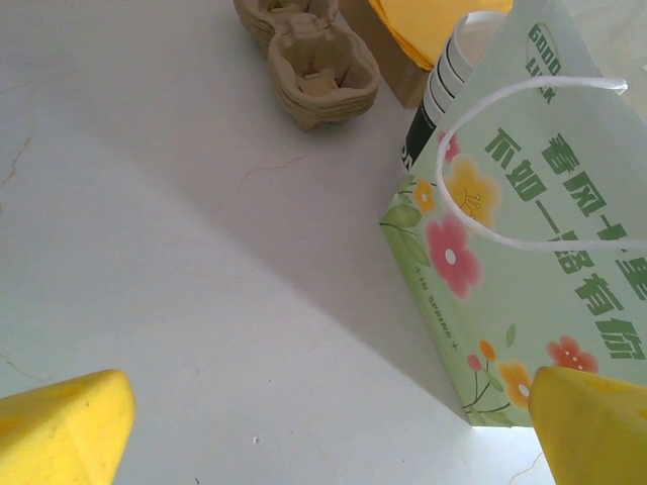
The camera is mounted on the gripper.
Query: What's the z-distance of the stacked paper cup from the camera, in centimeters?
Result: 31.4
